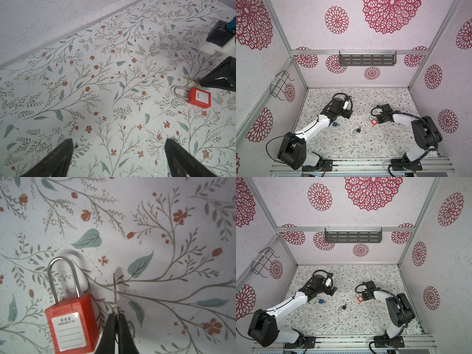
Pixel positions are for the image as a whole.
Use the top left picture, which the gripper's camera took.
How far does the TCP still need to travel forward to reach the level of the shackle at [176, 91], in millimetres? 184 mm
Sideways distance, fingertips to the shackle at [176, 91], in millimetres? right by 168 mm
